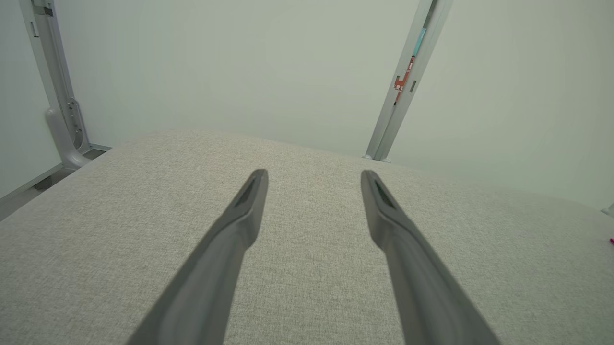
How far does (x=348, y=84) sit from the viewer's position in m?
0.681

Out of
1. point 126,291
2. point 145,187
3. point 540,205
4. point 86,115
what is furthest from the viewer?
point 86,115

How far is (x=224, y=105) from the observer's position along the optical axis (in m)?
0.728

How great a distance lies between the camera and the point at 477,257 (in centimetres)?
27.3

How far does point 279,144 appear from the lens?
459 mm

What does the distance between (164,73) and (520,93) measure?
105.9 centimetres

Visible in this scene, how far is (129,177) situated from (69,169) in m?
0.677

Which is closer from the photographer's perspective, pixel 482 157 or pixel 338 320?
pixel 338 320

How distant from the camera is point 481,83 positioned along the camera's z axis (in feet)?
2.167

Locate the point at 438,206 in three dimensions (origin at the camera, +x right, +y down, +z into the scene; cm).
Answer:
(19.9, 6.5, 35.0)

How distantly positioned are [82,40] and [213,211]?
0.793m

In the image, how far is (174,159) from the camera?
34.2 cm

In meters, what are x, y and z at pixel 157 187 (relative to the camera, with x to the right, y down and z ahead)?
(-0.184, 0.029, 0.285)

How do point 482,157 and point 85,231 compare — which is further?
point 482,157

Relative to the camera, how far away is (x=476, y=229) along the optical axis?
31.9 centimetres

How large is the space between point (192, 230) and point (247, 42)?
57.2 cm

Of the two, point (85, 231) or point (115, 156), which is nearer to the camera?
point (85, 231)

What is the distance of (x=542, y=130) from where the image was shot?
28.15 inches

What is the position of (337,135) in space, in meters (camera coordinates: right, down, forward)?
(0.100, -0.093, 0.761)

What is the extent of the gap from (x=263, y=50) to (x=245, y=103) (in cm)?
16.4

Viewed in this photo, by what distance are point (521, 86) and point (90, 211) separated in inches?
39.01

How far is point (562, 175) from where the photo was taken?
0.790 m

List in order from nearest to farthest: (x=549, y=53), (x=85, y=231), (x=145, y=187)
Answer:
(x=85, y=231) < (x=145, y=187) < (x=549, y=53)
